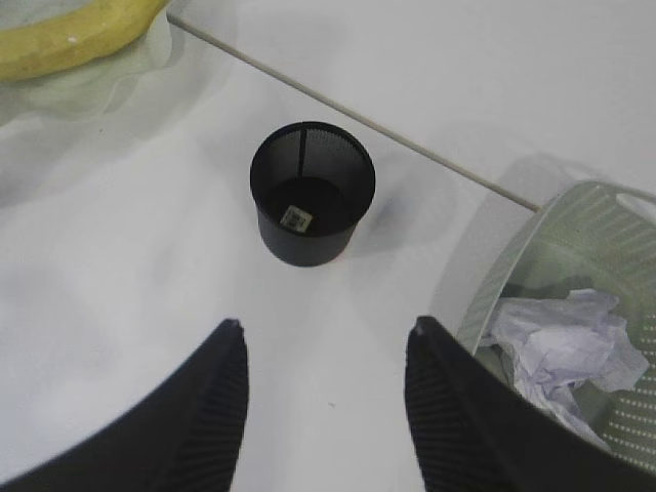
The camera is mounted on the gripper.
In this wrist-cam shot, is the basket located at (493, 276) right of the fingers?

yep

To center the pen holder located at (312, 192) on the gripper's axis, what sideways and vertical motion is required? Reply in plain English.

The gripper should go 0.006m left and 0.077m down.

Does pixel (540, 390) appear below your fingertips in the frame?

Yep.

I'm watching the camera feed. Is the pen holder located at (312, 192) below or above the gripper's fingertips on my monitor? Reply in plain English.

In the photo, the pen holder located at (312, 192) is above the gripper's fingertips.

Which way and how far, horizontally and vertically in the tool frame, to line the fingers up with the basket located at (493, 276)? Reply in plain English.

Go 0.126m right and 0.111m down.

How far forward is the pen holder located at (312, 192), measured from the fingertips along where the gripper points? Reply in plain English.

0.303m from the fingertips.

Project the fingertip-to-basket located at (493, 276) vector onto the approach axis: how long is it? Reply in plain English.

0.215m more.

